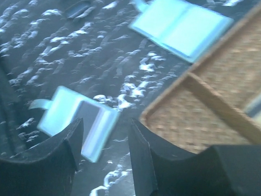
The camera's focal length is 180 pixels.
From the fingertips, the distance to the holder located at column 60, row 110 comes to 25.0 cm.
